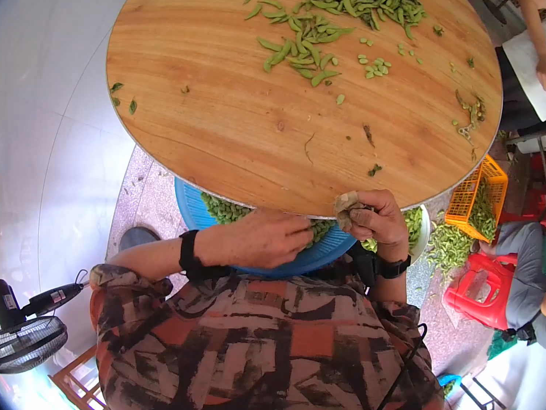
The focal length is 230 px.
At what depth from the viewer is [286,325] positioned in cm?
25.9

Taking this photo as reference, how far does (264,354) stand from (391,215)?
0.797 ft

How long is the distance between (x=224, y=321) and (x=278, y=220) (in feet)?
0.51

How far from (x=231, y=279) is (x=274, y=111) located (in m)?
0.28

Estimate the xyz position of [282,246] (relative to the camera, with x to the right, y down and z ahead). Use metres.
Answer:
(0.012, 0.053, 0.285)

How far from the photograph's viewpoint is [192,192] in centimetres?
45.6

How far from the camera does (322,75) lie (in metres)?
0.33

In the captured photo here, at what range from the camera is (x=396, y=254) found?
0.32 metres

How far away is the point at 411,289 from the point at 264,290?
1.18 metres

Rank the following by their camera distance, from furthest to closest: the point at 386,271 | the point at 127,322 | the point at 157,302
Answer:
the point at 386,271
the point at 157,302
the point at 127,322

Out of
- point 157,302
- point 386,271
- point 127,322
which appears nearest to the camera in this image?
point 127,322

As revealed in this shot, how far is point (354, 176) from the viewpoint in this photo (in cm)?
34.4

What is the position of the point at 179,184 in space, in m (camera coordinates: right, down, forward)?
(-0.187, -0.039, 0.420)

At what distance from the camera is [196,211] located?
0.43 m

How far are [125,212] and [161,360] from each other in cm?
127.6

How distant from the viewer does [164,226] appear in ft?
3.74

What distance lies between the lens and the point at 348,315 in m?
0.27

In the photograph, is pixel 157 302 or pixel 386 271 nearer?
pixel 157 302

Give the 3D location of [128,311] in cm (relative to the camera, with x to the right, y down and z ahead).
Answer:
(-18.9, 14.1, 22.5)

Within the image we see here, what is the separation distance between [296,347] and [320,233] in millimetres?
305

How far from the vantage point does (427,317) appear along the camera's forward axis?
1.09m

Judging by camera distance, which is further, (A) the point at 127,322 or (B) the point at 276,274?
(B) the point at 276,274
